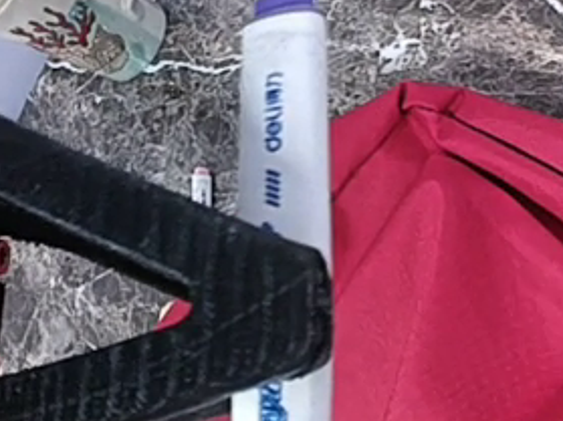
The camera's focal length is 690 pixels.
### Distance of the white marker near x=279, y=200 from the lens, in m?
0.092 m.

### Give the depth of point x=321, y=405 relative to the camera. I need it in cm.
8.4 cm.

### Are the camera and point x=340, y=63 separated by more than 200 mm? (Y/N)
Y.

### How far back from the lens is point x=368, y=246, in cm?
33.7 cm.

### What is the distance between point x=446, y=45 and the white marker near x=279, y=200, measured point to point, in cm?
31.8 cm.

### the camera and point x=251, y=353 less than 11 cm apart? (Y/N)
Y.

